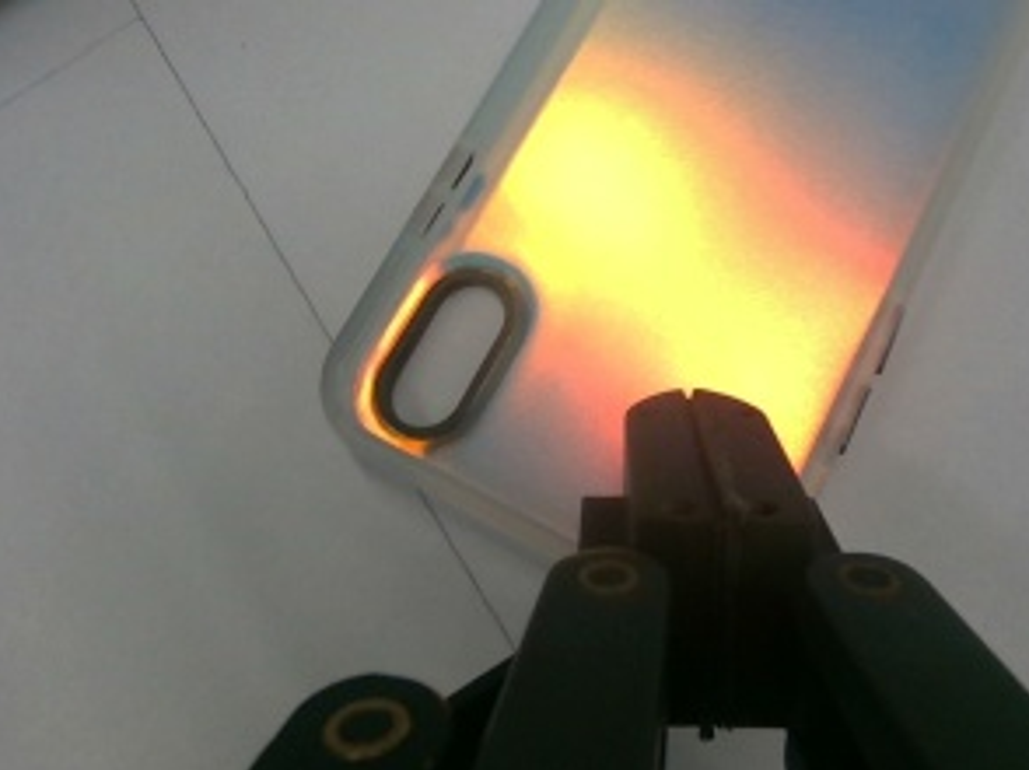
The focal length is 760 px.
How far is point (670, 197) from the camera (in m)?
0.126
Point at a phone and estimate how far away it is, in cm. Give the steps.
Position in the image: (652, 246)
Edge pixels: (465, 132), (895, 327)
Size in the image = sqrt((895 - 465)^2 + (327 - 132)^2) = 472 px
Real size: about 8.0 cm
Distance from the camera = focal length * real size / size in the image = 760 * 8.0 / 472 = 12.9 cm
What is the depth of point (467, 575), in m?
0.115
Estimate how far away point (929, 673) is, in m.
0.058
